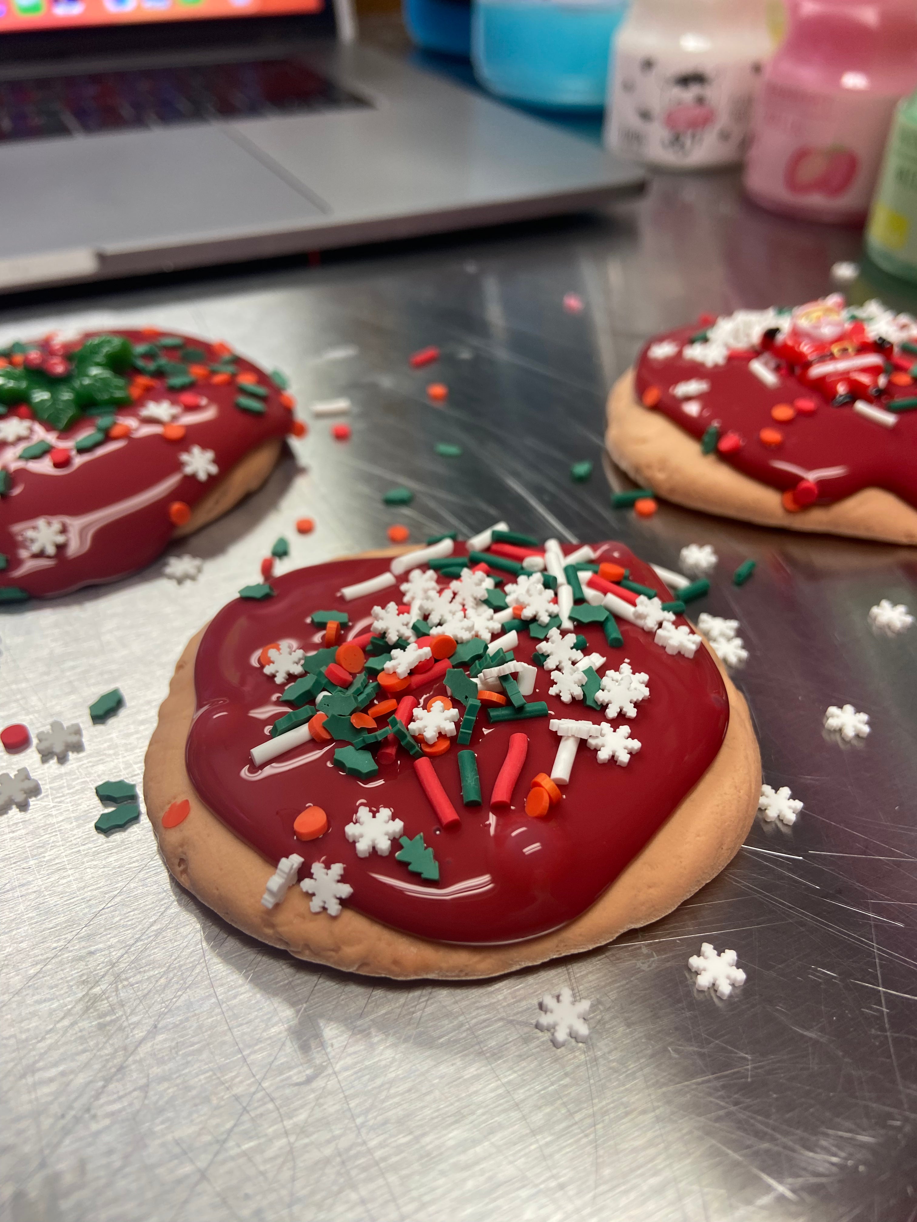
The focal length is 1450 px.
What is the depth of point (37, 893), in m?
0.161
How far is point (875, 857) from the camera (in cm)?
16.4
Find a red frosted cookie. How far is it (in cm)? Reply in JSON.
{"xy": [452, 761], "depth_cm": 15.7}
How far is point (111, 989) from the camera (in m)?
0.153
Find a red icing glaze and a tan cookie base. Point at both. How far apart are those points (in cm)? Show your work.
Red icing glaze: pixel (484, 843), depth: about 15.1 cm
Tan cookie base: pixel (407, 952), depth: about 15.0 cm
Difference across the image: about 1.4 cm
Depth difference = 15.1 - 15.0 = 0.1 cm
Distance = sqrt(difference across the image^2 + depth difference^2) = sqrt(1.4^2 + 0.1^2) = 1.4 cm
